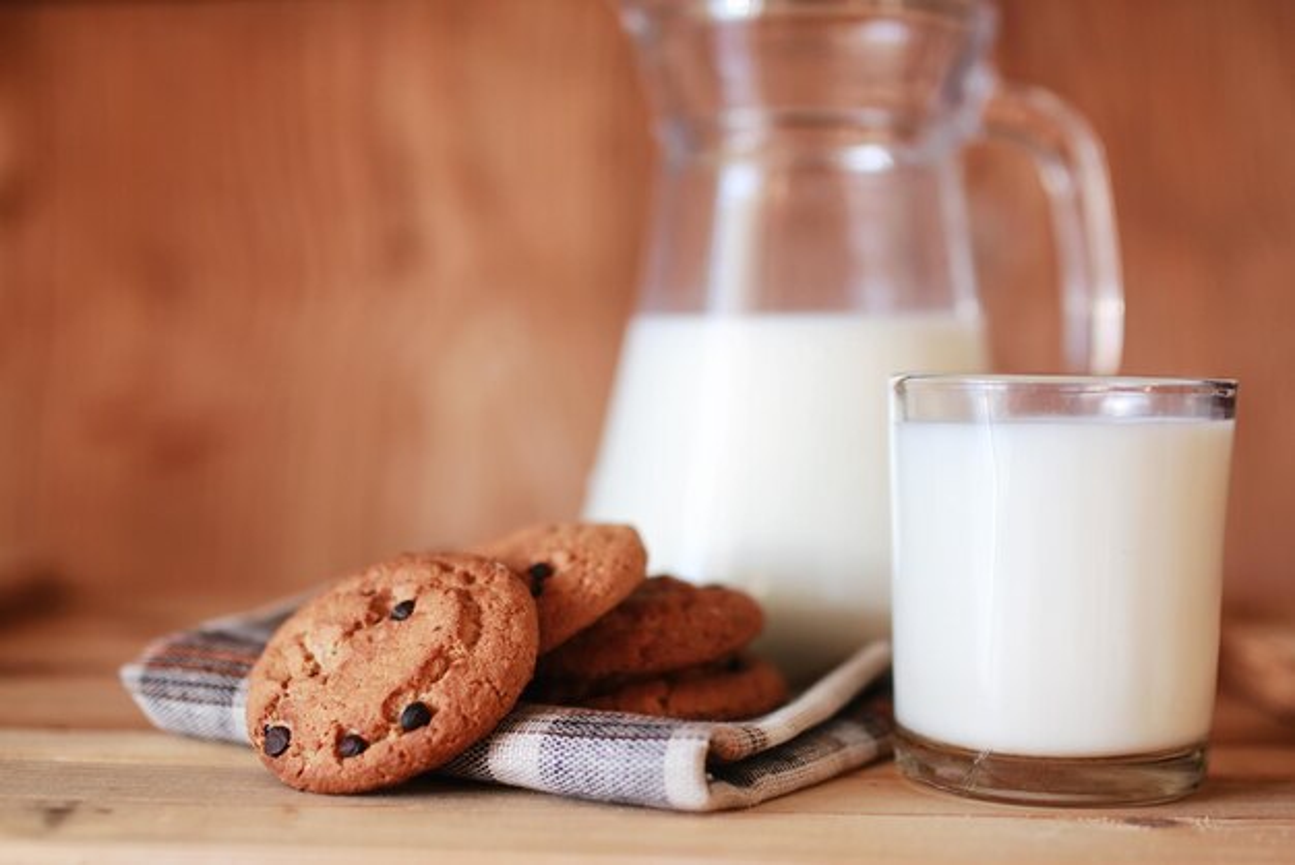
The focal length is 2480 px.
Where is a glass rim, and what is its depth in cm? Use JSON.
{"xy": [1064, 385], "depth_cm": 53.3}
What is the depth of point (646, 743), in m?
0.53
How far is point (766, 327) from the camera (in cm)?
67.3
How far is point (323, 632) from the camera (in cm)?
55.9
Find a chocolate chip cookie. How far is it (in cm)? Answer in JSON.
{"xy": [392, 671], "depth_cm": 53.6}
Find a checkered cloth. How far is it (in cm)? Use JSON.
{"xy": [563, 735], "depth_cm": 53.8}
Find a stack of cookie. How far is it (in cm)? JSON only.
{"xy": [487, 648], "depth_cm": 53.8}
